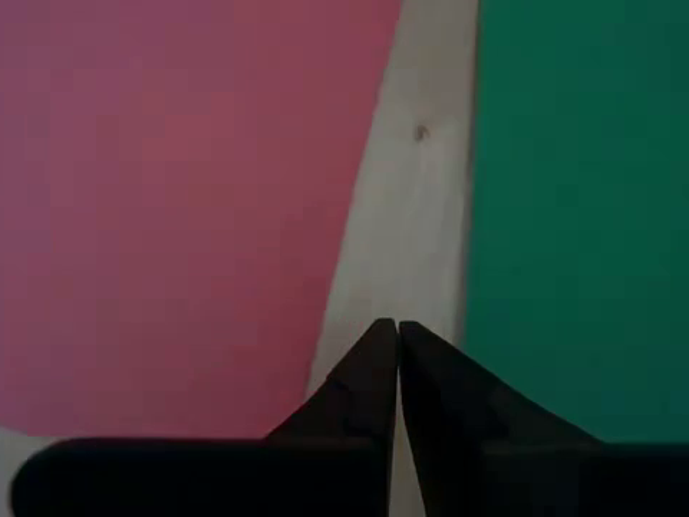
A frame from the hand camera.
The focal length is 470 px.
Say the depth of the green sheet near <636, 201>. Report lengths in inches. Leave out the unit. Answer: 5.0
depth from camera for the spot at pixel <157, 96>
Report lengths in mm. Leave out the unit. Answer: 141
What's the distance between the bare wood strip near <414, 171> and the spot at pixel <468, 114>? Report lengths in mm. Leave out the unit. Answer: 24
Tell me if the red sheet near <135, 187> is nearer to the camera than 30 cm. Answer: yes
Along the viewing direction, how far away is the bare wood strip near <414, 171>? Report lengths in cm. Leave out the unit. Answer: 13.1
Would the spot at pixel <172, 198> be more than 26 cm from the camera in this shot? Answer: no
